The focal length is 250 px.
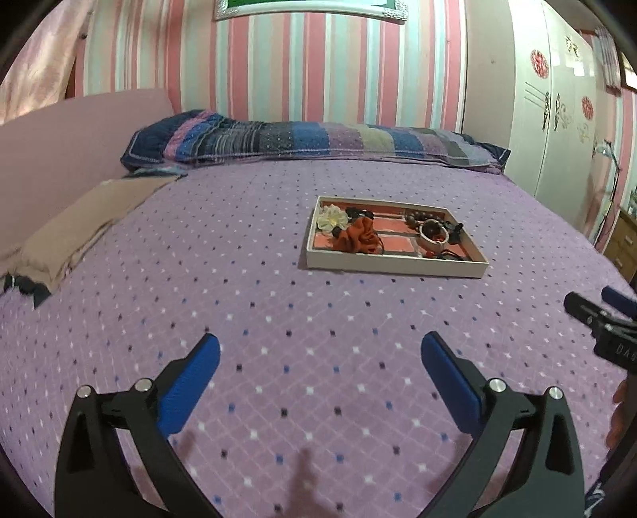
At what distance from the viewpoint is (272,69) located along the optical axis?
1.280m

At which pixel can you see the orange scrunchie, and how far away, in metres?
(356, 239), 0.365 metres

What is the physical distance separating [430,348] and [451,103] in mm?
2071

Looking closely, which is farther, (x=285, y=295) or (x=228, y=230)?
(x=228, y=230)

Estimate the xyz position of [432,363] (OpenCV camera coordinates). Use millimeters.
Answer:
(52, 47, 98)

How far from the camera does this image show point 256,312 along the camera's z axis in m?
0.316

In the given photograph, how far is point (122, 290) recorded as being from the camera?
329 mm

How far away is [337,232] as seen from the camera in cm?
45.0

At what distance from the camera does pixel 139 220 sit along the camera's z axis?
1.829 feet

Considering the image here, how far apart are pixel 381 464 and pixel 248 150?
1174mm

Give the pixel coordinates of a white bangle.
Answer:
(436, 237)

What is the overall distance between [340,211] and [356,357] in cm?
34.6

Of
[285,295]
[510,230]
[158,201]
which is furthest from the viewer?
[158,201]

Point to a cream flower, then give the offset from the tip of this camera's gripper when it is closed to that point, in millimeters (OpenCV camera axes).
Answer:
[331,218], offset (27, -123, 370)

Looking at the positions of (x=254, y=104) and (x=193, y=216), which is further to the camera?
(x=254, y=104)

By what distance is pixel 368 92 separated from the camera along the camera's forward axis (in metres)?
1.406

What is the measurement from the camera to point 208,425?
0.601 feet

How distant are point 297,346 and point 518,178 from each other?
68.48 inches

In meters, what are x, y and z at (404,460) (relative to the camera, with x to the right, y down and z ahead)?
(0.079, 0.183, 0.160)

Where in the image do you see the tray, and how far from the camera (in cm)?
(392, 267), 38.5 cm

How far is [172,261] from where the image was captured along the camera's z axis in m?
0.405
